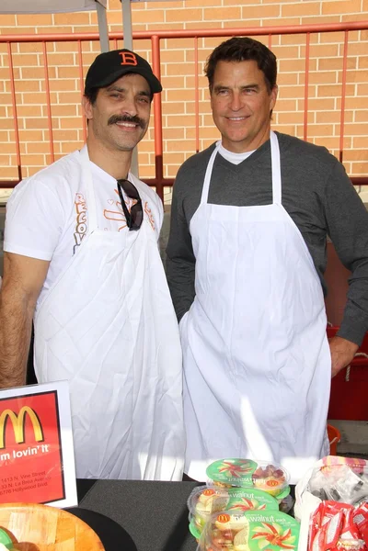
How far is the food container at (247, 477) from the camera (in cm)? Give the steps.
Edge pixels: (206, 467), (289, 489)
Actual size ≈ 16.7 cm
Size in the image = √((289 − 206)² + (489 − 467)²) = 86 px
Focal length ≈ 560 px
Depth = focal length × actual size ÷ size in the image = 560 × 16.7 ÷ 86 = 108.7 cm
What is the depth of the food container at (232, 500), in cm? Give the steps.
Edge pixels: (189, 526), (276, 499)
Actual size ≈ 16.3 cm
Size in the image = √((276 − 189)² + (526 − 499)²) = 91 px
Depth = focal length × actual size ÷ size in the image = 560 × 16.3 ÷ 91 = 100.3 cm
